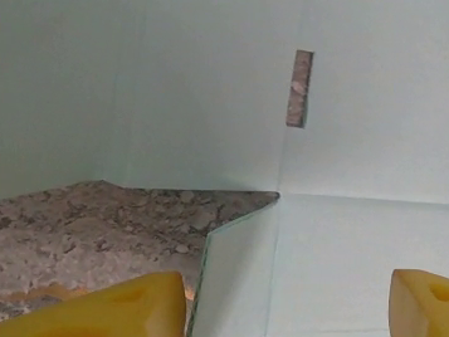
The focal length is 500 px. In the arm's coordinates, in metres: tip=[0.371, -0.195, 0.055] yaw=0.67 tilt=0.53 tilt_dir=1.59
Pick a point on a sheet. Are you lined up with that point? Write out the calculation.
Sheet: pixel (437, 63)
Spot straight below the gripper: (243, 250)
Offset right in the picture ≈ 0.060 m
Offset up in the picture ≈ 0.048 m
Picture right, in the arm's axes = (cos(yaw), sin(yaw)) = (cos(0.67), sin(0.67)) = (0.784, 0.621)
Picture up, in the arm's axes = (-sin(yaw), cos(yaw)) = (-0.621, 0.784)
Move = offset right * picture right + offset up * picture up = 0.060 * (0.784, 0.621) + 0.048 * (-0.621, 0.784) = (0.017, 0.075) m
Goal = tip + move = (0.371, -0.195) + (0.017, 0.075) = (0.388, -0.120) m
Distance to move = sqrt(0.017^2 + 0.075^2) = 0.077 m
Lined up (within 0.02 m)? 0.077 >= 0.02, so no
